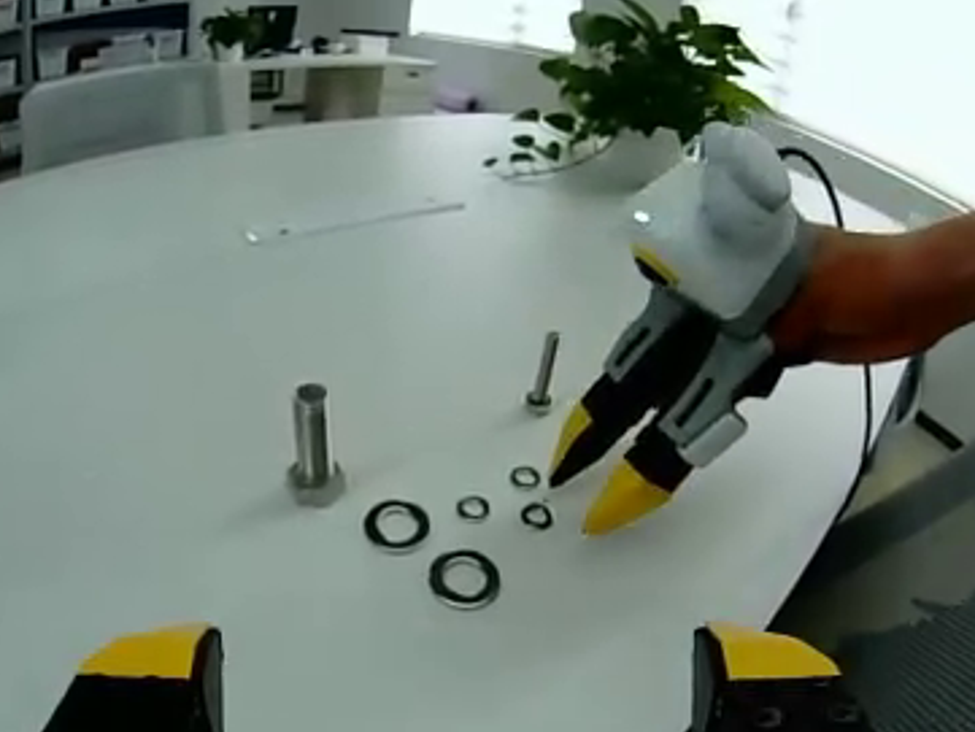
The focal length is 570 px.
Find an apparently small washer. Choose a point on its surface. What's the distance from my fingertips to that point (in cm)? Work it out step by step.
Where the fingertips would meet: at (463, 651), depth ≈ 11.6 cm
Apparently small washer: at (463, 555), depth ≈ 29.2 cm
Ahead = object depth - fingertip depth = 29.2 - 11.6 = 17.6 cm
Right of the fingertips ≈ 0.5 cm
Down from the fingertips ≈ 3.2 cm
Total distance = √(ahead² + right² + down²) = √(17.6² + 0.5² + 3.2²) = 17.9 cm
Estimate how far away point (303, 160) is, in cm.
89.7
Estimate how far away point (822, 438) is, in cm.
40.9
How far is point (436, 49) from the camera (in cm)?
362.7
